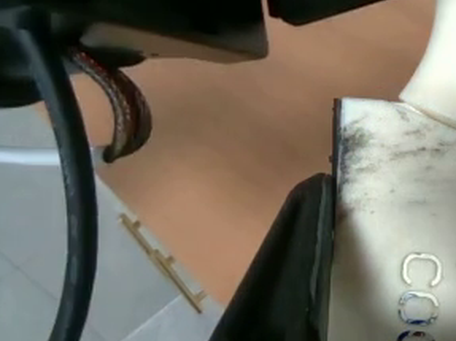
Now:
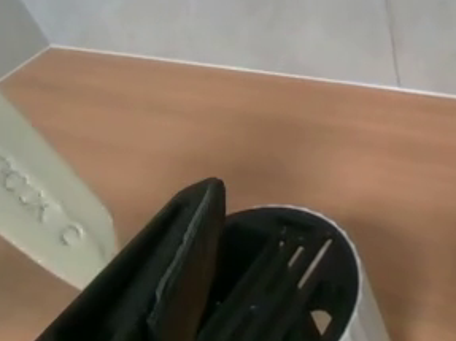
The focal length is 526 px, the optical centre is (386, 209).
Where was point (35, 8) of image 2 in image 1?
out of view
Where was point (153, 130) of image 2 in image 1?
[374, 21]
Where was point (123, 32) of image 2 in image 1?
out of view
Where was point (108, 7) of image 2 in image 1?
out of view
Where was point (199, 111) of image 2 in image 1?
[425, 13]
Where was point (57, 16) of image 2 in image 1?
out of view
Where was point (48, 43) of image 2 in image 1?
out of view
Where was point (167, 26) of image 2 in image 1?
out of view
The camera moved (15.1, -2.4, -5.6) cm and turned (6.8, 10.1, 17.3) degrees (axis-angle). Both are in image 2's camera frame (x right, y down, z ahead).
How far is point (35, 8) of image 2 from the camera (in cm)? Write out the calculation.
Same point in image 1: out of view, so can't triangulate
Depth by eye ≈ 97.7 cm
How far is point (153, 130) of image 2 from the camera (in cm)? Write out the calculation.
Same point in image 1: (374, 21)
Lens distortion: small
Without the rotation = (374, 21) rotated by (-6.8, -10.1, -17.3) degrees = (237, 110)
Disparity in x = 237 - 153 = 84 px
Pixels from centre = 237 - 386 = -149 px
Depth = (focal length · move right - pixels from centre · move ahead) / disparity = (526 · 15.1 - (-149) · (-5.6)) / 84 = (7942.6 - 834.4) / 84 = 7108.2 / 84 = 84.6 cm
